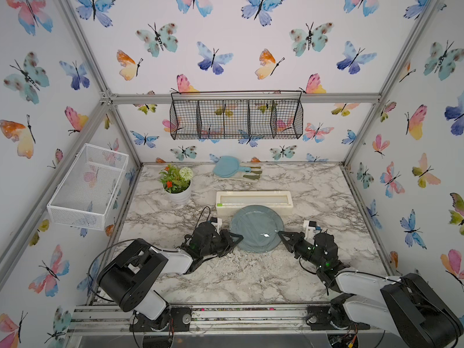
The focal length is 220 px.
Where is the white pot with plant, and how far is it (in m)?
(176, 183), 0.949 m
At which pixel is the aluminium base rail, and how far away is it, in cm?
(227, 318), 76.7 cm
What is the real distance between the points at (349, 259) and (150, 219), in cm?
87.6
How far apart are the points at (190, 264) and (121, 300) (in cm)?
23.9
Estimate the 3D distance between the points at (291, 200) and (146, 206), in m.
0.684
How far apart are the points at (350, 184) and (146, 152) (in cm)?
112.0
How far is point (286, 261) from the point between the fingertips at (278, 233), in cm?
13.1
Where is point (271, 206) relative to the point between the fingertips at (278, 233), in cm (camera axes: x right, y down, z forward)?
-1.1, -9.2, 10.0
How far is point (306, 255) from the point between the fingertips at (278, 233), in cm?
14.4
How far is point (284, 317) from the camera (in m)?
0.766
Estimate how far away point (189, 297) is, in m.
0.803
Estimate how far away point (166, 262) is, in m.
0.490
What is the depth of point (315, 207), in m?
1.050
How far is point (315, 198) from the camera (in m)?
1.083
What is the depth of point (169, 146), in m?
1.193
